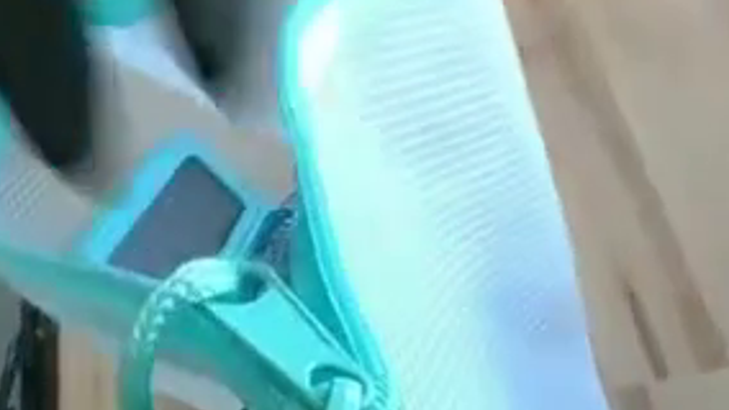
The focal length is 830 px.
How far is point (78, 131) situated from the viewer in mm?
99

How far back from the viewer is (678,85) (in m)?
0.41

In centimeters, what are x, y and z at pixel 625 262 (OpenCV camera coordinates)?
(10.4, 2.5, 36.2)

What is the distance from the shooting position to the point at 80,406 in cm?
35.1

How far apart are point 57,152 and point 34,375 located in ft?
0.99

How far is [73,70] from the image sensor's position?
3.91 inches

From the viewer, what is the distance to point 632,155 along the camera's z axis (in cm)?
38.9

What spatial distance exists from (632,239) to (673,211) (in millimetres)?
21

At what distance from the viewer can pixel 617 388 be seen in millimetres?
332

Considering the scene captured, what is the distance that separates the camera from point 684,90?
404mm

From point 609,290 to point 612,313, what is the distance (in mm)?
10

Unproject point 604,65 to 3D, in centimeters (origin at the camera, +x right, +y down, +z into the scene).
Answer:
(10.7, -6.3, 41.8)

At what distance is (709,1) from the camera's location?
43.1 cm

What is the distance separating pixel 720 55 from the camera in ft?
1.35

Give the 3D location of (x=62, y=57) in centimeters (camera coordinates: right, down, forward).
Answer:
(-3.6, -1.8, 9.9)
